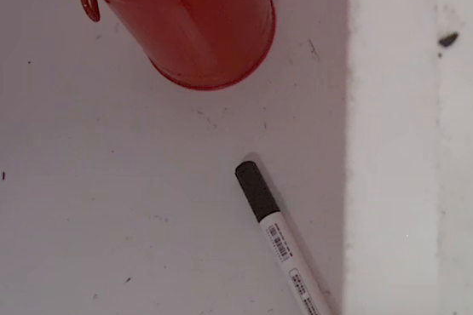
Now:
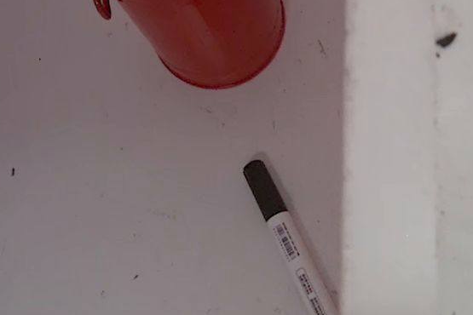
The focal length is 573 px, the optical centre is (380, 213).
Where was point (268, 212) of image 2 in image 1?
[260, 213]
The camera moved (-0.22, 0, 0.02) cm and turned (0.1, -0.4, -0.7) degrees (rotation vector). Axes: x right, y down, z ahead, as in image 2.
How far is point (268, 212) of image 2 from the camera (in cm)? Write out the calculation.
In image 1: (260, 213)
Lens distortion: small
With the camera's turn undone = (260, 213) rotated by (-0.1, 0.4, 0.7) degrees = (264, 213)
Parallax in x = 264 - 268 = -4 px, too small to triangulate
Estimated depth ~ 35.7 cm
